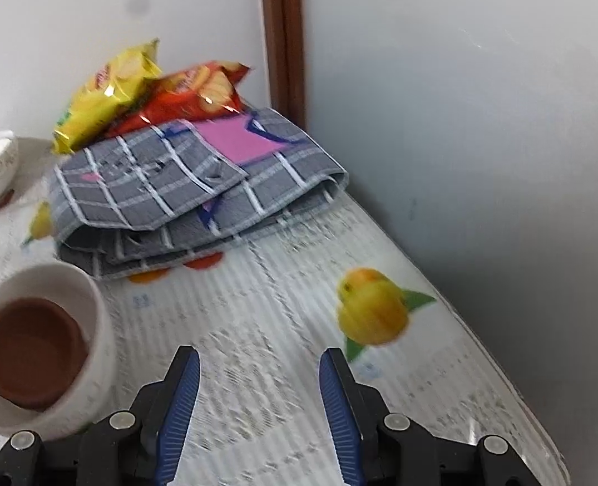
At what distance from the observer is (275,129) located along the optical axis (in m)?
0.340

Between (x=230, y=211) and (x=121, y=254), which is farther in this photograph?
(x=230, y=211)

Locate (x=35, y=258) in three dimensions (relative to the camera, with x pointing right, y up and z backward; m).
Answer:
(-0.260, -0.011, -0.267)

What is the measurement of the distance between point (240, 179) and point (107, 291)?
147mm

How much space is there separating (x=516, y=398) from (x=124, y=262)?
0.313m

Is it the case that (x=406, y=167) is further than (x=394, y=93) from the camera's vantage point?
Yes

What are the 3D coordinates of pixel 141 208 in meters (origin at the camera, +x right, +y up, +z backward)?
(-0.133, 0.031, -0.270)

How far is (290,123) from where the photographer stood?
351 mm

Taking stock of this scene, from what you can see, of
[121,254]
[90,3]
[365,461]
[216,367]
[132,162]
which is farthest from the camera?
[90,3]

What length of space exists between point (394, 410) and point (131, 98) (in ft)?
1.379

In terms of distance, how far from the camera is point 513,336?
0.328m

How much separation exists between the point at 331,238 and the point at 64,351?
219mm

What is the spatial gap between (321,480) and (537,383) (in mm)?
299

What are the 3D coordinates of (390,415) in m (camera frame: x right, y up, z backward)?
(0.025, -0.043, -0.078)

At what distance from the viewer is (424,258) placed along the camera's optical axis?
44.8 centimetres

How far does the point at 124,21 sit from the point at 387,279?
52.0cm

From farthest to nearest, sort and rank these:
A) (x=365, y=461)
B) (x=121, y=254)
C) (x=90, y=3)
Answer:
1. (x=90, y=3)
2. (x=121, y=254)
3. (x=365, y=461)

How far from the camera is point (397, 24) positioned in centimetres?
33.0

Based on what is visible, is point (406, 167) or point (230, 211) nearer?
point (230, 211)

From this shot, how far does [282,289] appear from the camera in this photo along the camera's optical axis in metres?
0.251

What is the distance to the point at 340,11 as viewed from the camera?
401mm

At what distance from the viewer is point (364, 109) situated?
0.456 metres

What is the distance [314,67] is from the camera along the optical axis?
0.521 meters
